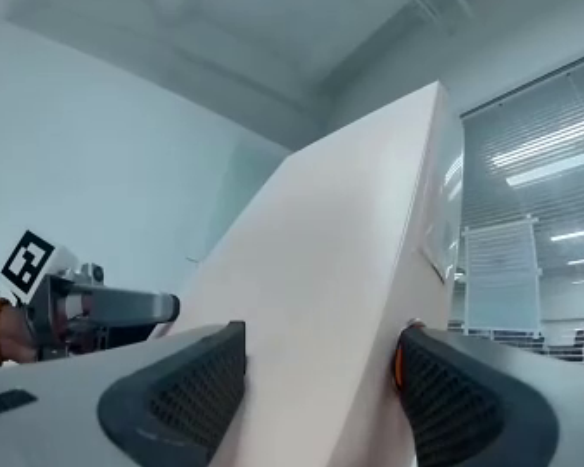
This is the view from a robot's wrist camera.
the spot at [481, 272] camera range (feet): 3
depth at the spot at [482, 147] (feet): 3
the spot at [184, 51] depth (from camera) (feet): 6
farther from camera (the spot at [128, 220] vs the spot at [512, 95]): spot at [128, 220]
the spot at [171, 99] z-depth (feet): 6
estimated depth of the spot at [313, 101] (feet): 8
direct distance the spot at [171, 99]–the spot at [128, 220] (feet): 3
